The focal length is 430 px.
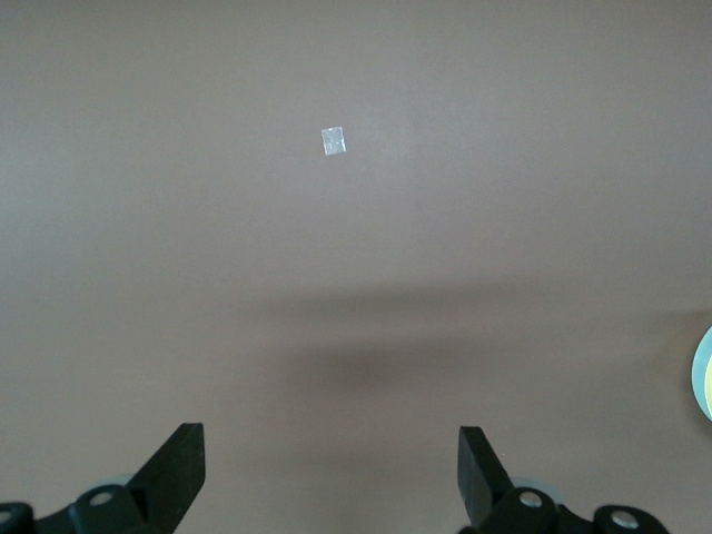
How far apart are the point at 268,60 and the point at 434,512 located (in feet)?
1.980

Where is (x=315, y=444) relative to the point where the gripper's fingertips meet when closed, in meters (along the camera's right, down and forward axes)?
(-0.048, 0.166, 0.404)

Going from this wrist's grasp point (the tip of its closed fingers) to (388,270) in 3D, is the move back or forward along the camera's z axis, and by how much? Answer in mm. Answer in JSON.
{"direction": "forward", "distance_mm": 354}

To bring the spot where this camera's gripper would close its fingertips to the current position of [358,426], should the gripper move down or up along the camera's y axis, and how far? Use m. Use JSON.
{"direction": "down", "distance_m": 0.139}

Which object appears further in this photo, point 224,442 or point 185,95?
point 224,442

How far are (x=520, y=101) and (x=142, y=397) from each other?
1.956 feet

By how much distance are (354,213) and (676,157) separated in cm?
36.3

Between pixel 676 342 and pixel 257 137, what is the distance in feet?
1.812

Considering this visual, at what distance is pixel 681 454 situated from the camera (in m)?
0.536

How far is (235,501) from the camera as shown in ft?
1.948

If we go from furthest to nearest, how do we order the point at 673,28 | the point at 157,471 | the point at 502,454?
1. the point at 502,454
2. the point at 673,28
3. the point at 157,471

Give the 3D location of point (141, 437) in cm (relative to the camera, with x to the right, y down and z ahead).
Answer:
(-29.8, 22.7, 58.6)

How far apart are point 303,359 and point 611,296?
0.380 metres

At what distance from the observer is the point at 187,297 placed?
1.780ft

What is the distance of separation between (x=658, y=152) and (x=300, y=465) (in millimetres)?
576

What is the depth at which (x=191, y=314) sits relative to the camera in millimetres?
546

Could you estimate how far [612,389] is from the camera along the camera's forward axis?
1.727 ft

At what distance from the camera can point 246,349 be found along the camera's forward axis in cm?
55.0

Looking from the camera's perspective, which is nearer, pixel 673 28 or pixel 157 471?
pixel 157 471

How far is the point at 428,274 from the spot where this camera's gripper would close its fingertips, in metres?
0.368

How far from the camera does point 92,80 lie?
50.0cm

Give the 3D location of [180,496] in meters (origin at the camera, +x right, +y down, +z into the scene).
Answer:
(-0.055, 0.069, 0.131)

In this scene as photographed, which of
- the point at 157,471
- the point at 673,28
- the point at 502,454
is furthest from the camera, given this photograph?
the point at 502,454

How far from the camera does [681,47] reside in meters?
0.452

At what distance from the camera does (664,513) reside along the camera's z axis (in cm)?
55.2

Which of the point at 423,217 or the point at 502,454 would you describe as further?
the point at 502,454

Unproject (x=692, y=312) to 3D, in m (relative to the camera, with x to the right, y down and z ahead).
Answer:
(0.391, 0.047, 0.502)
